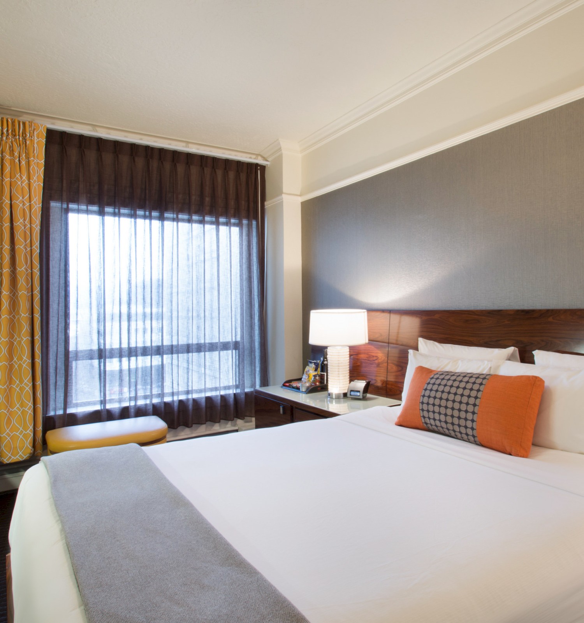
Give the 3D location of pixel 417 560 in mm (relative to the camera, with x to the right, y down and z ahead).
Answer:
(293, 581, 1062)

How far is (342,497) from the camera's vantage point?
4.59 ft

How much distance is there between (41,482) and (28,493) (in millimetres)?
61

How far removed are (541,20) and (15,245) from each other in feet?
10.7

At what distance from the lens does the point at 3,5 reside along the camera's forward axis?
6.84 feet

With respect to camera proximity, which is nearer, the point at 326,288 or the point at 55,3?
the point at 55,3

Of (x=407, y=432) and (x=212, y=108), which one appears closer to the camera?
(x=407, y=432)

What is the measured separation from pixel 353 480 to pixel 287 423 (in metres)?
1.56

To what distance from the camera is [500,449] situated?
5.74ft

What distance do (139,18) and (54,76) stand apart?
2.79ft

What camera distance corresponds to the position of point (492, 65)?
7.82ft

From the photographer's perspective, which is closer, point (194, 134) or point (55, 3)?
point (55, 3)

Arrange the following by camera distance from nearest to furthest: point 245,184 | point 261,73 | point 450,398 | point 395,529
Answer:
point 395,529, point 450,398, point 261,73, point 245,184

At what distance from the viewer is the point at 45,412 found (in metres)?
3.20

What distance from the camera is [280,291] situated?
3945 millimetres

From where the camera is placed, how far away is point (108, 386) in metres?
3.43

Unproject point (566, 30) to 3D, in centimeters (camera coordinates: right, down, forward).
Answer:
(125, -128, 207)

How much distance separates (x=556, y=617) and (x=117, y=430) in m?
2.63

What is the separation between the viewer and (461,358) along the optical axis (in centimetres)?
232

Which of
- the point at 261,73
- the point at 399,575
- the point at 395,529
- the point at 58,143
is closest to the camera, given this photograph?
the point at 399,575

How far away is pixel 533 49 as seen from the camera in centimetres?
220

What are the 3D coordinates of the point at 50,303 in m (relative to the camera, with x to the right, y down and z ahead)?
(-1.70, -0.05, 3.20)

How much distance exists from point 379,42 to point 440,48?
352 mm
